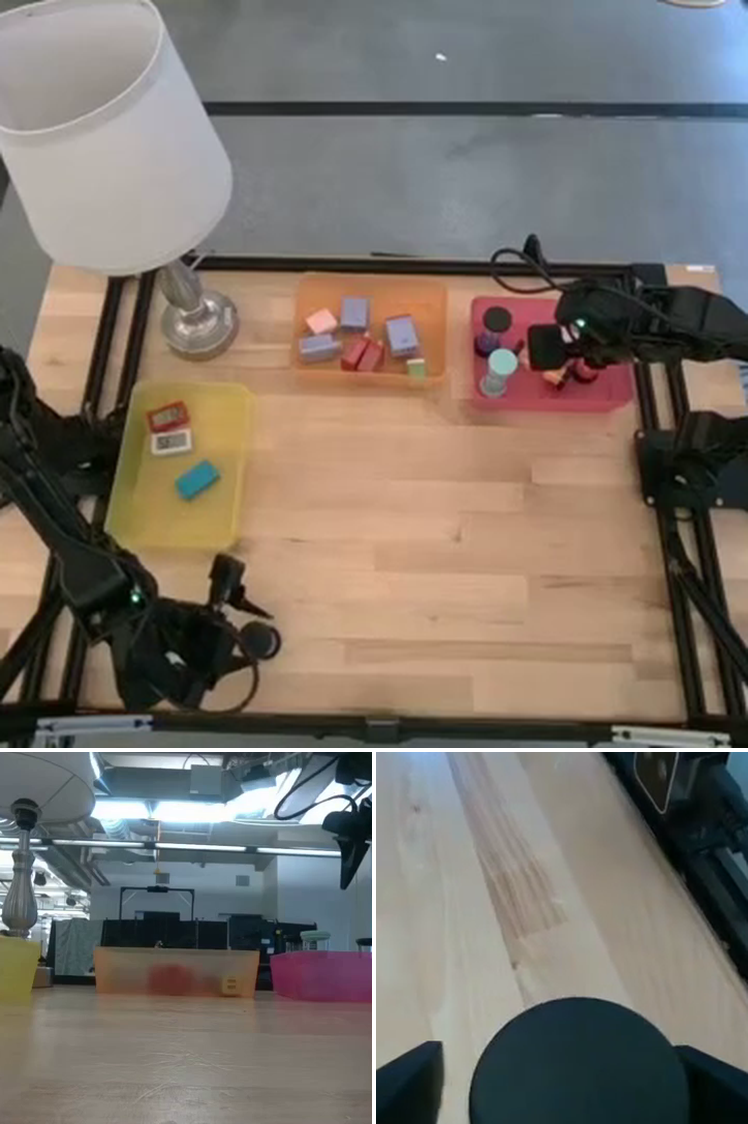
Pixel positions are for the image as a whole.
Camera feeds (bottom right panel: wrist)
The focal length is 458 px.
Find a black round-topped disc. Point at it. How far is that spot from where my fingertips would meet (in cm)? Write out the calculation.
Where the fingertips would meet: at (555, 1063), depth ≈ 11.0 cm
Black round-topped disc: at (577, 1106), depth ≈ 9.3 cm
Ahead = object depth - fingertip depth = 9.3 - 11.0 = -1.7 cm
Right of the fingertips ≈ 0.3 cm
Down from the fingertips ≈ 0.6 cm
Distance = √(ahead² + right² + down²) = √((-1.7)² + 0.3² + 0.6²) = 1.8 cm
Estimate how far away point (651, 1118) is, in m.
0.089
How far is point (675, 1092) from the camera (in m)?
0.091
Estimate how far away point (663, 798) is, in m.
0.234
